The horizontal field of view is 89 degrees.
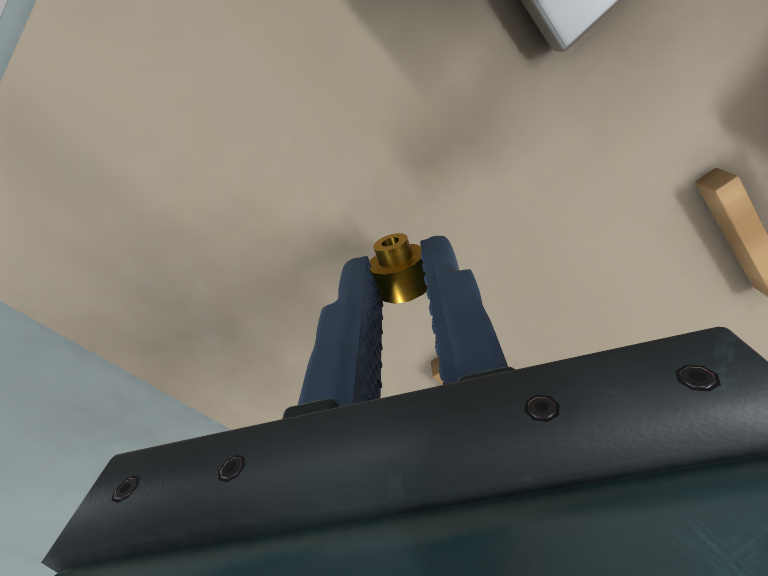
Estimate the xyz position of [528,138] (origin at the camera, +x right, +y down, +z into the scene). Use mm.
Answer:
(63, -65, 170)

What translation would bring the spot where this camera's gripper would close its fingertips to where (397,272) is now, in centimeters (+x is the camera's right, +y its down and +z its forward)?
(-0.2, 0.2, -1.6)

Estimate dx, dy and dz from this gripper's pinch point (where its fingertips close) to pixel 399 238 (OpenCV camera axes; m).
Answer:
(-0.001, -0.011, -0.010)

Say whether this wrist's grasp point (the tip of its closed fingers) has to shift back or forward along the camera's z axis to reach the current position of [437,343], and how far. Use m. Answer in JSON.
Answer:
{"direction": "back", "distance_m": 0.057}

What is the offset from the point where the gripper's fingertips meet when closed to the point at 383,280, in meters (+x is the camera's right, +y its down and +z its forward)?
(-0.007, 0.005, -0.012)

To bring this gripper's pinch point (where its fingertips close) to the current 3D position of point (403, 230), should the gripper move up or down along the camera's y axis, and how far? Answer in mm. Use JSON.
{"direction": "up", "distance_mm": 21}

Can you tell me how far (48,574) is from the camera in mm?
425

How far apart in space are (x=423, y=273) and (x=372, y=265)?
19mm

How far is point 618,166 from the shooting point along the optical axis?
17.6 centimetres

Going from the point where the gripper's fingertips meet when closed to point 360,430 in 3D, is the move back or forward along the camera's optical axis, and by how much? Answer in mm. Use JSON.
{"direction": "back", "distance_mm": 89}

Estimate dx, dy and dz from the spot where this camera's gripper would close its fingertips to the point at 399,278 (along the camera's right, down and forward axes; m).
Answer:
(-0.001, 0.004, -0.015)

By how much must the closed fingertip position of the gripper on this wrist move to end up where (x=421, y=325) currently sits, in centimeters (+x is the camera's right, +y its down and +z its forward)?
(1.5, 2.9, 7.3)

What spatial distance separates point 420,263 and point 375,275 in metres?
0.017

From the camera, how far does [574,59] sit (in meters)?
0.154

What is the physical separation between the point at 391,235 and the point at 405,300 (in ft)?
0.083

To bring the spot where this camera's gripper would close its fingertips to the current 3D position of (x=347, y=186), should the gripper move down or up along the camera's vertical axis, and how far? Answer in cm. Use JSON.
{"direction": "up", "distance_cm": 4.0}

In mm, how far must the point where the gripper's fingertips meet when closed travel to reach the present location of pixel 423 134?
63

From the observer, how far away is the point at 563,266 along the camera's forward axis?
0.669 ft

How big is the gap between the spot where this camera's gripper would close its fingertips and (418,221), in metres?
0.047

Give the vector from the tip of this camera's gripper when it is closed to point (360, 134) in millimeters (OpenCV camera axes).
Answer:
(-17, -60, 17)
